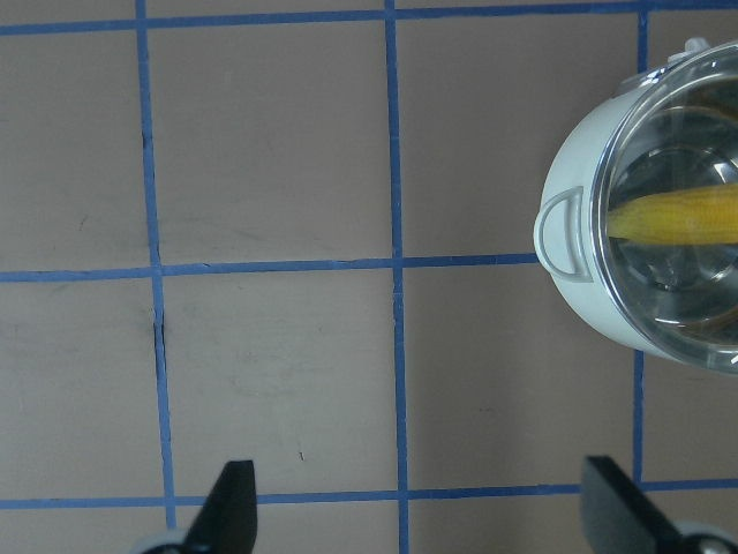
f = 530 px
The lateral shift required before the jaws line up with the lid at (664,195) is 9.1 inches to the right.
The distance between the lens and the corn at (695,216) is 17.1 inches.
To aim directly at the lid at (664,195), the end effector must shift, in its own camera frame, up.
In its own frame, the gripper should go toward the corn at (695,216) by 9.9 inches to the right and 3.1 inches up.
